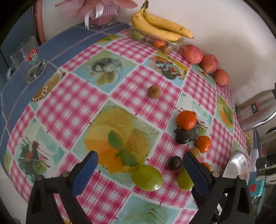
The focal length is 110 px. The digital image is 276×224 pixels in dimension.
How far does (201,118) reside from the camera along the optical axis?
0.233 meters

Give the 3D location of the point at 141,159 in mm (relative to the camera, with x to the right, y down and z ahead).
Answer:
(2, 64, 169)

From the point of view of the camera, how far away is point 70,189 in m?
0.051

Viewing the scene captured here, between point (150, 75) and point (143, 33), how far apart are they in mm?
168

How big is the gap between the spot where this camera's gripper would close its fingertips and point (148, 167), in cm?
3.4

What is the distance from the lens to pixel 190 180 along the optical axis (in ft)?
0.467

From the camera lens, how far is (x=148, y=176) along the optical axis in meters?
0.131

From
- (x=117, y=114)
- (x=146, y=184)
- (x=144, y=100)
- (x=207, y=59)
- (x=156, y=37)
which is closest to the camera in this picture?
(x=146, y=184)

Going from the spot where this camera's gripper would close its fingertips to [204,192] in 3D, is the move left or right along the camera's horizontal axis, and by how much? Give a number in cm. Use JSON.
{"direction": "right", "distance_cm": 5.0}

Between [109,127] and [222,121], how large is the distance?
1.030 feet

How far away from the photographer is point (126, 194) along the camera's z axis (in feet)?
0.466

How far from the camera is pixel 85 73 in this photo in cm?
19.6

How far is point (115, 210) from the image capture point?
126 mm

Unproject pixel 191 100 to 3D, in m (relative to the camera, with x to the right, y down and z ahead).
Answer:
(0.130, -0.052, 0.241)

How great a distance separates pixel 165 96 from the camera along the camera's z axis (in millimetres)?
225

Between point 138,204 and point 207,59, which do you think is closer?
point 138,204

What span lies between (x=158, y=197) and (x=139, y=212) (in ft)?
0.142

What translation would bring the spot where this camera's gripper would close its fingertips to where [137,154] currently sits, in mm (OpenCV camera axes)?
(-4, 20, 40)

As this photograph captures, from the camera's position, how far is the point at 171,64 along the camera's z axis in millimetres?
270

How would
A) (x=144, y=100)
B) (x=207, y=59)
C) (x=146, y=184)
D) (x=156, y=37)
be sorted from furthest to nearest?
(x=207, y=59), (x=156, y=37), (x=144, y=100), (x=146, y=184)

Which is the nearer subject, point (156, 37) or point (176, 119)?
point (176, 119)

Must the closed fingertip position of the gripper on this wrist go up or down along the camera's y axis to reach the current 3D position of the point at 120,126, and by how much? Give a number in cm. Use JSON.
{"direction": "up", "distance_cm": 2.6}

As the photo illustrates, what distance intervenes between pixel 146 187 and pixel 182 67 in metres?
0.323

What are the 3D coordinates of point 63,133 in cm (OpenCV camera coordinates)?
(-13.3, 2.1, 14.9)

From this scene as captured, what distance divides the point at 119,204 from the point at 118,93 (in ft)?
0.665

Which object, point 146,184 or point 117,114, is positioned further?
point 117,114

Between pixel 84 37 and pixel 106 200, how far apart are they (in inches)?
17.84
